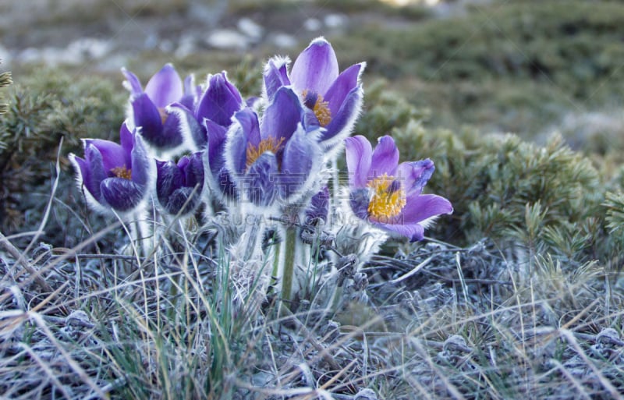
how wide the green flower stem at (288, 262) is? About 0.6 centimetres.
What gripper opening do I need for the yellow stamen at (385, 198)? About 1.8 centimetres.
Teleop here, how wide is the flower petal at (241, 139) so I can set the jaws? About 1.5 centimetres.
Please tell me the depth of the yellow stamen at (385, 198) as seen from the camera. About 43.3 centimetres.
